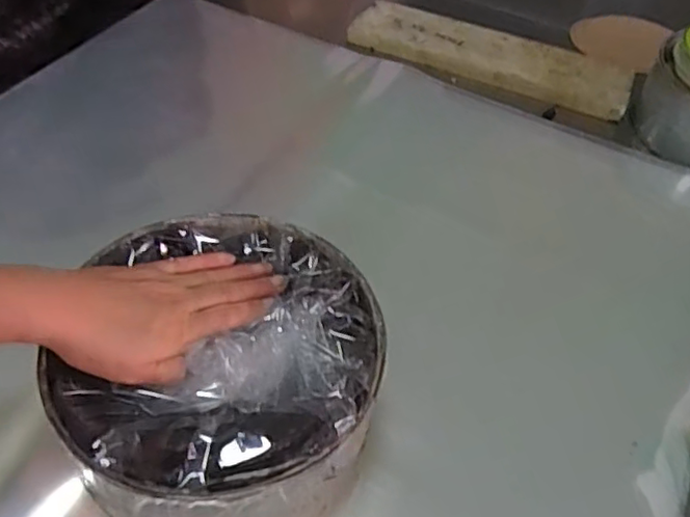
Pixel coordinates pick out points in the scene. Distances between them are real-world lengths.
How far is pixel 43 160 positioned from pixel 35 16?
6.43 inches

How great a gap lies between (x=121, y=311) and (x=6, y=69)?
465 mm

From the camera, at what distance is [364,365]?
37.7 centimetres

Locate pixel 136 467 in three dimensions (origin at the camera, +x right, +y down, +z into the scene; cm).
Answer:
(-11.0, 11.0, 33.0)

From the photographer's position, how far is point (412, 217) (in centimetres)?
67.0

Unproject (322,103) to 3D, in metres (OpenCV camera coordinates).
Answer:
(-0.030, -0.197, 0.818)

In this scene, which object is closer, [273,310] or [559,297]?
[273,310]

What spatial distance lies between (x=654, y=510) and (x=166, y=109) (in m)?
0.687

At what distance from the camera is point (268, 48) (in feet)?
2.736

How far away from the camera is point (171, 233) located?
434 mm

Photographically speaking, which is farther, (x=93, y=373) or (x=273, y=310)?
(x=273, y=310)

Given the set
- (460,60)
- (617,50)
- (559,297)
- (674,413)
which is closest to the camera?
(674,413)

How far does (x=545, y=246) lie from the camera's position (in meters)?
0.694

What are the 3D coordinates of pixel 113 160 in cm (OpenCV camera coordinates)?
(-30.0, -12.6, 81.6)

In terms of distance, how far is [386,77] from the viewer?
0.796 metres

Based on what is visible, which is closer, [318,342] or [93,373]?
[93,373]

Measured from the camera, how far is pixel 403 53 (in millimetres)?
793

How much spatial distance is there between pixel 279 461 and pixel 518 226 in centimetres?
44.5

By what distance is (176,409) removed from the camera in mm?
363

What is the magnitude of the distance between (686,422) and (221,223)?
0.374 metres

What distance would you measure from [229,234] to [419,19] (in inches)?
19.38

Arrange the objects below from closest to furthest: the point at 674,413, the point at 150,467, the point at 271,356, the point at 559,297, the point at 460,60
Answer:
the point at 150,467
the point at 271,356
the point at 674,413
the point at 559,297
the point at 460,60

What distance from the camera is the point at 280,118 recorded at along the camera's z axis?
83.3 cm
